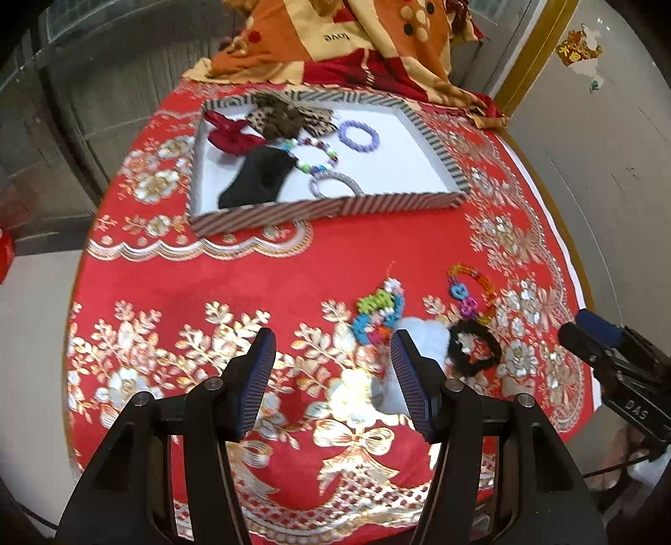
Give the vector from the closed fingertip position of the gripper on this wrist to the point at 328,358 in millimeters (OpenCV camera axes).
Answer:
(-2, 36, 80)

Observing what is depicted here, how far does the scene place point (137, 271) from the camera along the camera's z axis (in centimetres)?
20.7

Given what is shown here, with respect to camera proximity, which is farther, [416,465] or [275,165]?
[275,165]

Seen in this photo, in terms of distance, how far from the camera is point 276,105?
1.004 feet

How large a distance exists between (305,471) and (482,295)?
0.262 metres

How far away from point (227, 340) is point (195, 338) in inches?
1.18

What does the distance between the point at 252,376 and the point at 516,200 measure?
1.627 ft

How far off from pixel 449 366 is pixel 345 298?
0.124 meters

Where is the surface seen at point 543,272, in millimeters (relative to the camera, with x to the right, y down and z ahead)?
(337, -2, 310)

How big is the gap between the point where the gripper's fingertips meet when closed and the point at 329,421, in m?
0.104

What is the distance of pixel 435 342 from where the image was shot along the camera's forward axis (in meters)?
0.196

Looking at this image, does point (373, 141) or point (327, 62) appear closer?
point (373, 141)

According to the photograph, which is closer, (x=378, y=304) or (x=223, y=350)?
(x=223, y=350)

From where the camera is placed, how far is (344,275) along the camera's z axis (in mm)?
246

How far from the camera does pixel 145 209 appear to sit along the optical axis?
23.6 cm

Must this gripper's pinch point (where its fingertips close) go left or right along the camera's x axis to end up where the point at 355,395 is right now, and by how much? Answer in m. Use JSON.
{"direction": "right", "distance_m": 0.020}

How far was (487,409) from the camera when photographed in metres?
0.066

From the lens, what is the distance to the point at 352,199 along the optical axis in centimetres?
24.4

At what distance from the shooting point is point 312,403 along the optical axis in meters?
0.192

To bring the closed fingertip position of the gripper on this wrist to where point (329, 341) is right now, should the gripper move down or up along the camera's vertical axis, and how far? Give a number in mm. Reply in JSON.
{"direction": "down", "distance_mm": 23}

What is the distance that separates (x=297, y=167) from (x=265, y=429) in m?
0.277

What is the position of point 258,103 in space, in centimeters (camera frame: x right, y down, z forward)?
(-11.1, -25.6, 31.5)

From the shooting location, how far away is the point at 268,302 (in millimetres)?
222

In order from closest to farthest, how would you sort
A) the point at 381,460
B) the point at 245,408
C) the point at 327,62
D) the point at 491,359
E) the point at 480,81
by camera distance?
the point at 245,408 < the point at 381,460 < the point at 491,359 < the point at 327,62 < the point at 480,81

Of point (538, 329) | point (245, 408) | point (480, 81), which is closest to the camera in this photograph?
point (245, 408)

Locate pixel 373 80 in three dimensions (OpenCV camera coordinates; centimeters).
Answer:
(8.5, -39.6, 41.6)

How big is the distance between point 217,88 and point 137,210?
0.312 metres
